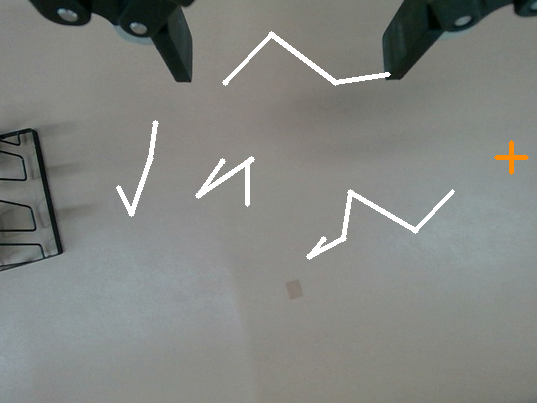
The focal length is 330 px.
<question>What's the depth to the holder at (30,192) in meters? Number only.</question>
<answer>0.551</answer>
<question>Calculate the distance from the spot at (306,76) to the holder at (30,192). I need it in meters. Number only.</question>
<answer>0.525</answer>
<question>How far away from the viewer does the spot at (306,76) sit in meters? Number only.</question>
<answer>0.593</answer>
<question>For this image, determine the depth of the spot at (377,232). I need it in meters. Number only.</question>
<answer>0.570</answer>
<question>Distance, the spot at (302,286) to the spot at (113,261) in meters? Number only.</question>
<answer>0.322</answer>
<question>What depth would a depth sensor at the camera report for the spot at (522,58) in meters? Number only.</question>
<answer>0.616</answer>
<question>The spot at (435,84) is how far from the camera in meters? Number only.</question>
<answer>0.603</answer>
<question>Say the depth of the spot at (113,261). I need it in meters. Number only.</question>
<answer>0.546</answer>
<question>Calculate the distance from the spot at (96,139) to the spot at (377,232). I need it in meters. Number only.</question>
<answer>0.519</answer>
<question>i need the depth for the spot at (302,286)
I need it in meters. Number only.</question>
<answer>0.556</answer>
